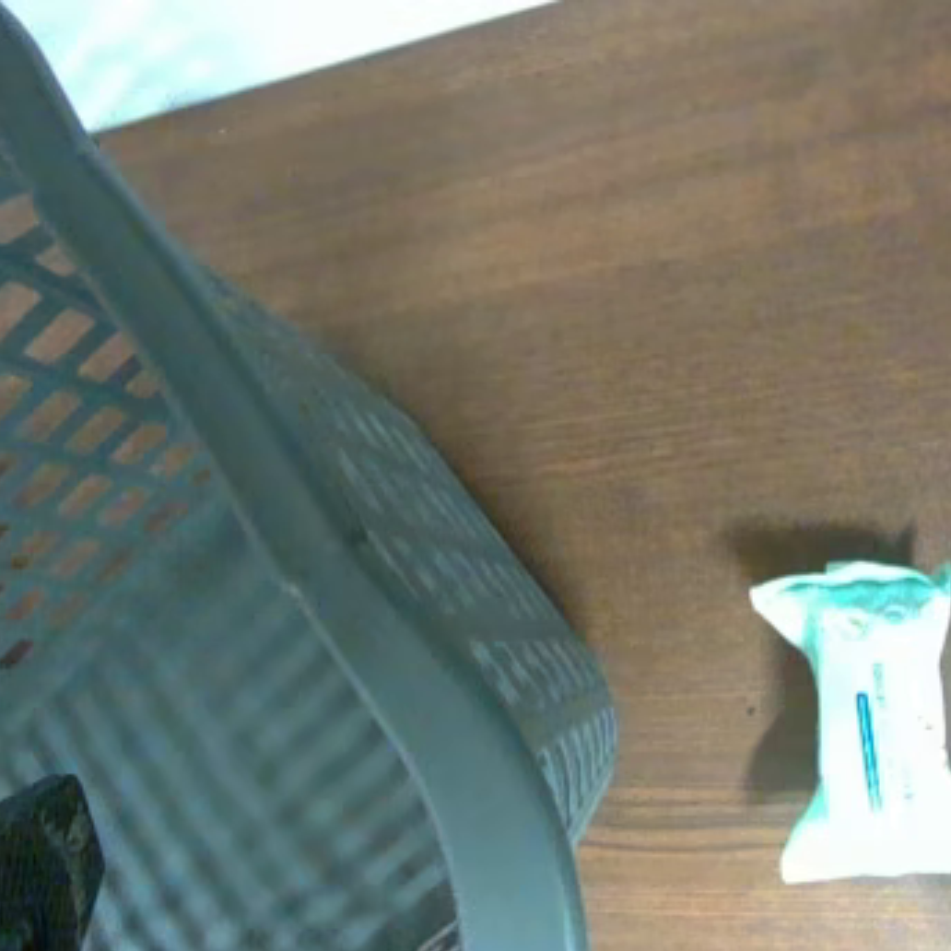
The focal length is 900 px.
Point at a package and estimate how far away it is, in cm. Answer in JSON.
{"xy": [891, 819], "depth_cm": 34.3}
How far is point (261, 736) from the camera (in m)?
0.44
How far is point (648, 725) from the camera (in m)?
0.41
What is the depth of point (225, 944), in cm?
42.9
